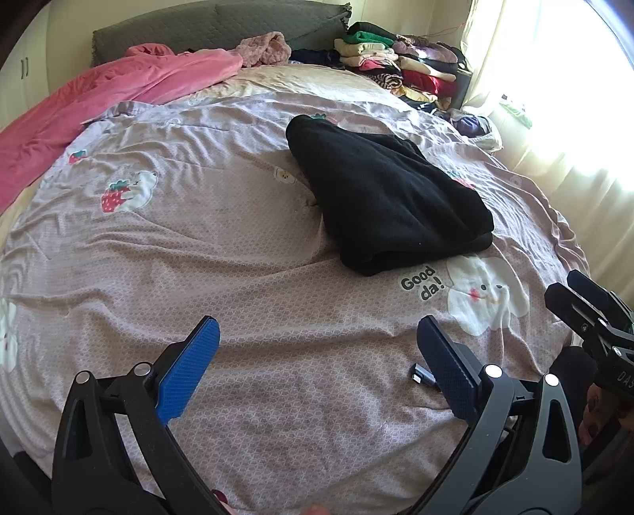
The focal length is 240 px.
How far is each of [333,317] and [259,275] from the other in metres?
0.07

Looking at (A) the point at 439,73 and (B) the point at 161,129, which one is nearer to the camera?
(B) the point at 161,129

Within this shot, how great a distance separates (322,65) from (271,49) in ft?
1.29

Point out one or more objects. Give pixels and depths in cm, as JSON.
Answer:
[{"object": "black garment", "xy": [380, 194], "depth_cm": 20.3}, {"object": "lilac printed bedspread", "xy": [197, 258], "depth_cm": 19.9}]

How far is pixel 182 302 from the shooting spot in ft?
0.55

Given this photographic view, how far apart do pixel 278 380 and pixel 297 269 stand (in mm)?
90

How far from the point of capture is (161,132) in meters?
0.34

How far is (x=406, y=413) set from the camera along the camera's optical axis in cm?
14.0

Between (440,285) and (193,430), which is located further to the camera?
(440,285)

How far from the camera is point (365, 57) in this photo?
4.121 ft

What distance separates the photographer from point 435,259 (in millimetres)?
228

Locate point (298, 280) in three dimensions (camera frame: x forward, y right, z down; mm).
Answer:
(192, -14, 22)

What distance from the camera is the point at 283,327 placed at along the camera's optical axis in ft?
0.54

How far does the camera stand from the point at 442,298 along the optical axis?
0.20 meters

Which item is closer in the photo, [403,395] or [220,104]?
[403,395]

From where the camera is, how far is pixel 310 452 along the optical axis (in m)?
0.12

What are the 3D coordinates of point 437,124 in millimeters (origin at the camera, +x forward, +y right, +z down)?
(598, 366, -385)

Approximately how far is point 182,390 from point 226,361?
79mm
